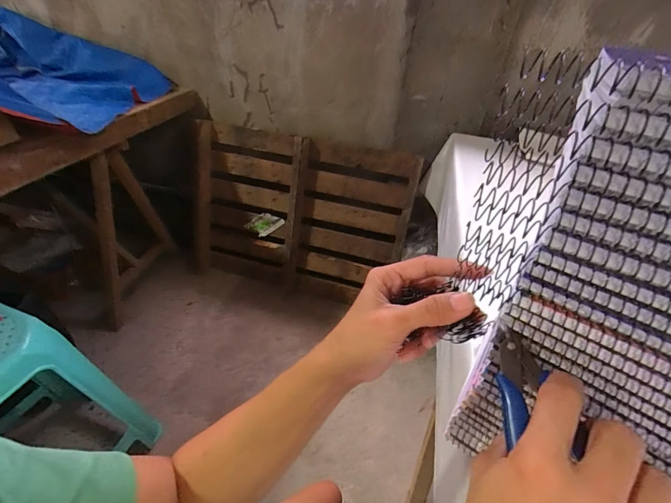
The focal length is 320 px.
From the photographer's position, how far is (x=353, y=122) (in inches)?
49.16

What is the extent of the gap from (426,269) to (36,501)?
282 millimetres

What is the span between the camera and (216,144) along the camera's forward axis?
4.514 ft

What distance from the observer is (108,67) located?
47.33 inches

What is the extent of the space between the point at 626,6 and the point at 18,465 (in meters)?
1.47

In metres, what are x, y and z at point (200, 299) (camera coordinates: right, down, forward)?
(-0.622, 0.223, 1.494)

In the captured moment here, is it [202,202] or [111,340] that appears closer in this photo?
[111,340]

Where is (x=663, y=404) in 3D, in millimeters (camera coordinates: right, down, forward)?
(187, 87, 185)

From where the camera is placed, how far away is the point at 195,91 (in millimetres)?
1354

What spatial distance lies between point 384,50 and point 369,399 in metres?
1.22

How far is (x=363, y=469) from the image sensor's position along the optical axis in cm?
102.8

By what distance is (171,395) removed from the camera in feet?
3.82

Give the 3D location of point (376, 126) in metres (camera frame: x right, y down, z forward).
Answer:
(0.161, -0.494, 1.277)

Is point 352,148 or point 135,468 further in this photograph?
point 352,148

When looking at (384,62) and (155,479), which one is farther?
(384,62)

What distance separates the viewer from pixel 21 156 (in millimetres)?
812

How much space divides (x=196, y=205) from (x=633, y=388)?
162.6 cm

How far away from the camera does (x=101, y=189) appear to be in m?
1.19

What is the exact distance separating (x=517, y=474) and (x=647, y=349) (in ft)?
0.33

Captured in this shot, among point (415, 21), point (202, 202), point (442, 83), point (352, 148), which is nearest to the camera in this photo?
point (415, 21)

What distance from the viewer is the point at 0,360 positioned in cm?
64.0

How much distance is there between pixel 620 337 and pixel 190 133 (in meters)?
1.49

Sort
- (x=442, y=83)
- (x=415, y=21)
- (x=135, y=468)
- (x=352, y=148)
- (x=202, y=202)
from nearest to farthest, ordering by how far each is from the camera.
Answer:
(x=135, y=468)
(x=415, y=21)
(x=442, y=83)
(x=352, y=148)
(x=202, y=202)
